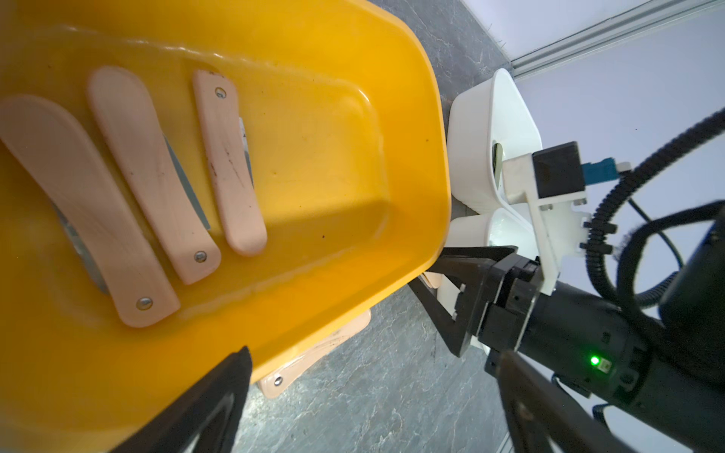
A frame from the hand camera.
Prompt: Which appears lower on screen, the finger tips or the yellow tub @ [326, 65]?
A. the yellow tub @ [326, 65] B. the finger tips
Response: B

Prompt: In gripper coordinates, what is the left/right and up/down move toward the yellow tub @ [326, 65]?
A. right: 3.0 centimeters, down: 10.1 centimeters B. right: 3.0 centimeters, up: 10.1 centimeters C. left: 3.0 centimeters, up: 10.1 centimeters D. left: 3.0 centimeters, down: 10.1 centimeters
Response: C

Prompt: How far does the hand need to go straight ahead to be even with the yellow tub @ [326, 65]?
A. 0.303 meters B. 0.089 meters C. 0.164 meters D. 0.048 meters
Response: C

